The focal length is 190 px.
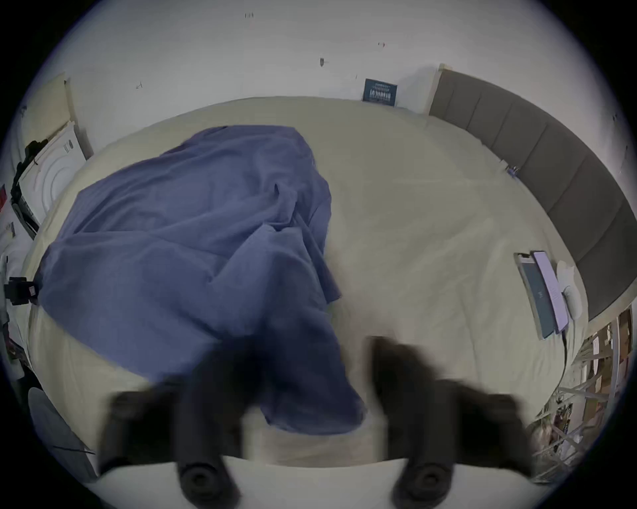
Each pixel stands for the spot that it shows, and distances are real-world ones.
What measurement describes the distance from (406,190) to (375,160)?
0.08 meters

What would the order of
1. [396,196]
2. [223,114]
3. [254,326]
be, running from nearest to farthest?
1. [254,326]
2. [396,196]
3. [223,114]

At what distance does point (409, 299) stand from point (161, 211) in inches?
11.20

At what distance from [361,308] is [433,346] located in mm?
70

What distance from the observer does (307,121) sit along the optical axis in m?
0.35

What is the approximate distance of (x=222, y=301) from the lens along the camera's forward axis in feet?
0.43

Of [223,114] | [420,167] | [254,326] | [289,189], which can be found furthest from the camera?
[223,114]

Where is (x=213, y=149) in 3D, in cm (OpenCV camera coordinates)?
(-15.7, -15.8, 22.6)

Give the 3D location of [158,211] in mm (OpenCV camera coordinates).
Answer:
(-197, -54, 173)

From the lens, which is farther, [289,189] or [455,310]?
[289,189]

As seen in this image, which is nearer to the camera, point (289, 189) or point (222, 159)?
point (289, 189)

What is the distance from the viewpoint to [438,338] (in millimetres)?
126

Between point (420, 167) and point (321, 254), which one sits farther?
point (420, 167)

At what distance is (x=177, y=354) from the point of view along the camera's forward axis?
0.10m

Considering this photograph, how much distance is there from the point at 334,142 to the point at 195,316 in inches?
12.43

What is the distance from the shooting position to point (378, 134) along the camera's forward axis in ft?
1.10

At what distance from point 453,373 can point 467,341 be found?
0.110ft

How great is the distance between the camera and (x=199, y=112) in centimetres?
52.0

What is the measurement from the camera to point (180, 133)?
0.35 m

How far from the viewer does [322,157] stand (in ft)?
0.82

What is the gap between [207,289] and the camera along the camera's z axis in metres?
0.14

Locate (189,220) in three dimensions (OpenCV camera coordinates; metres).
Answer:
(-0.136, -0.037, 0.169)

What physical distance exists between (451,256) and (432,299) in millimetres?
62
